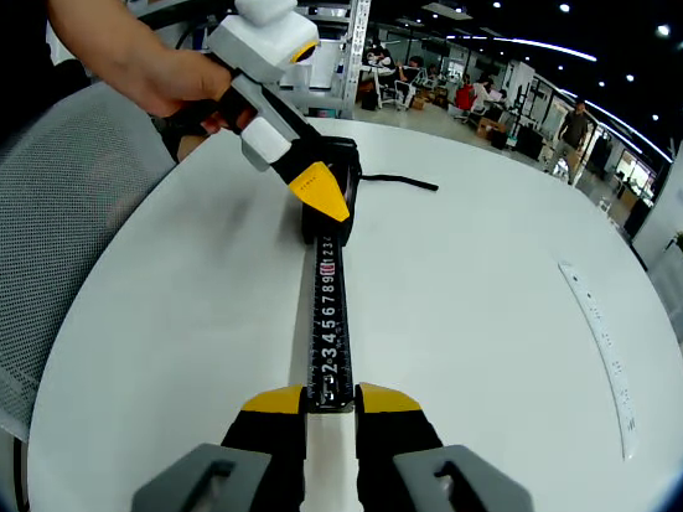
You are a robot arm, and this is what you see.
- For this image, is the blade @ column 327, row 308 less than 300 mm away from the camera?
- yes
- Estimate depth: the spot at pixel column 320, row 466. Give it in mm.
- About 112 mm from the camera.
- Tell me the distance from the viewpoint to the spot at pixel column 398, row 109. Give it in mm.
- The camera is 3908 mm from the spot at pixel column 398, row 109.
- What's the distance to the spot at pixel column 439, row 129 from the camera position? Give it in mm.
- The camera is 3437 mm from the spot at pixel column 439, row 129.
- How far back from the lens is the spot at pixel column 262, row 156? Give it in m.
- The camera is 0.182 m from the spot at pixel column 262, row 156.
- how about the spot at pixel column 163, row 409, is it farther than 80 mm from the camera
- yes
